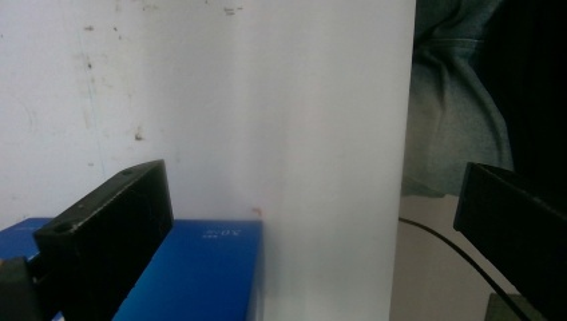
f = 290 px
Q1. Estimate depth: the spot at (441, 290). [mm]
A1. 1081 millimeters from the camera.

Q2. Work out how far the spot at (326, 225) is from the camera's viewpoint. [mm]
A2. 302 millimeters or so.

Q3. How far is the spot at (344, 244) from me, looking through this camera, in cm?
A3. Maybe 30.7 centimeters.

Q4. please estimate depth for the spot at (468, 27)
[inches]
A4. 13.8 inches or so.

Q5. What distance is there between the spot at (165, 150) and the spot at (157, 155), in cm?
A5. Around 1.0 centimeters, point to point.

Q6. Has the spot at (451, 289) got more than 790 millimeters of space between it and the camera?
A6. Yes

